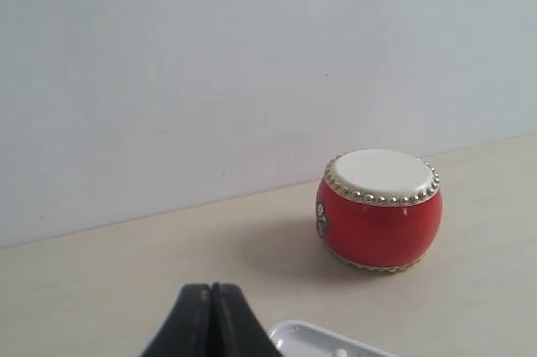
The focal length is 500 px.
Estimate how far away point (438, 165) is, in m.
0.790
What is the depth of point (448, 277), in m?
0.565
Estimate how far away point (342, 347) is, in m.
0.479
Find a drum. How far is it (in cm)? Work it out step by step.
Pixel: (378, 197)
Endpoints: (317, 202), (440, 217)
Apparent span = √((440 − 317)² + (217 − 202)²) = 124 px
Real span ≈ 13.4 cm
Distance = focal length × real span ÷ apparent span = 500 × 13.4 ÷ 124 = 54.0 cm
